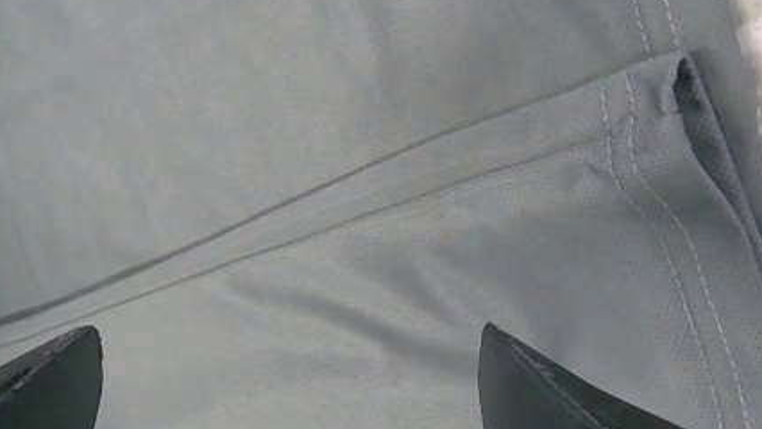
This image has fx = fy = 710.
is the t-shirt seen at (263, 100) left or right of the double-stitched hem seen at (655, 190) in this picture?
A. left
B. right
A.
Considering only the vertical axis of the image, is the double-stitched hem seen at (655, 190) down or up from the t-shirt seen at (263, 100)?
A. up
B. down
B.
